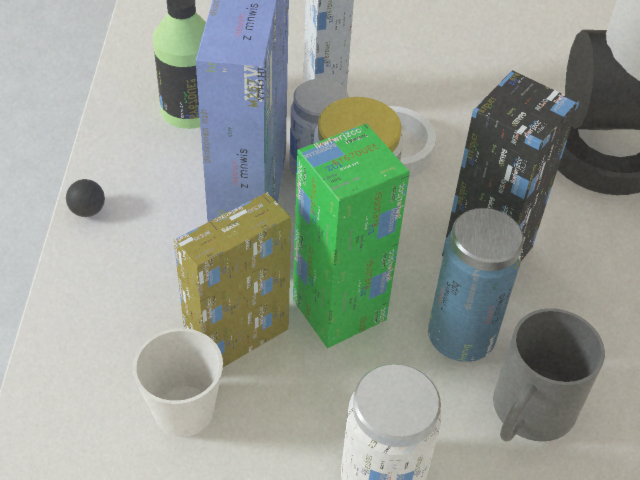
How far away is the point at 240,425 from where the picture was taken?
87.7 cm

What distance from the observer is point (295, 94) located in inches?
39.61

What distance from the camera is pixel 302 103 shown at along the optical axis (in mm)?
998

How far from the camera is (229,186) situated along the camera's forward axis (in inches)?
34.75

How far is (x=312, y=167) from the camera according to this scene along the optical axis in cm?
79.7

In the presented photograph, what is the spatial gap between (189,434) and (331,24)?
45.1 centimetres

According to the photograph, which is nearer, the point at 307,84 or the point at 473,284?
the point at 473,284

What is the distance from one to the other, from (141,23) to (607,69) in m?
0.585

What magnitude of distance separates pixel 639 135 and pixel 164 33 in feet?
1.702

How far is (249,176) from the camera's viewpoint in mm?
870

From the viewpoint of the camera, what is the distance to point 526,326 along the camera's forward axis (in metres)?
0.861

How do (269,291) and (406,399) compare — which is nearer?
(406,399)

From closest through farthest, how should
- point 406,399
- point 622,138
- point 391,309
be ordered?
point 406,399
point 391,309
point 622,138

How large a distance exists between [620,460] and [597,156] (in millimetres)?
351

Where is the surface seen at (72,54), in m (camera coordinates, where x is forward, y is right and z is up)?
(2.394, -0.606, 0.454)

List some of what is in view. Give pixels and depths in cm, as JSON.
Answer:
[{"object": "box", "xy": [514, 152], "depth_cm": 85.8}]

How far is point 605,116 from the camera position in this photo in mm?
1009

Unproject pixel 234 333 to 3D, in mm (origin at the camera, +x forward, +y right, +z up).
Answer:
(887, -77, -85)
